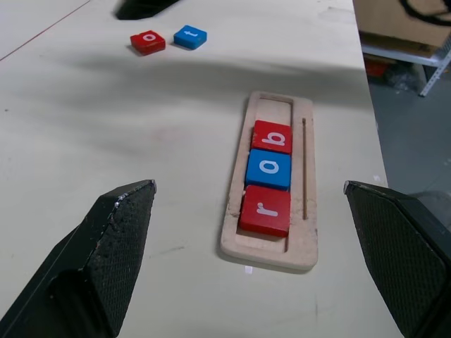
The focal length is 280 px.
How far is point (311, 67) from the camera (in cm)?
32.9
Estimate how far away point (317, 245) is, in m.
0.18
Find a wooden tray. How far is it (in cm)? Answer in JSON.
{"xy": [294, 251], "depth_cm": 17.3}
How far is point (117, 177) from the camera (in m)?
0.21
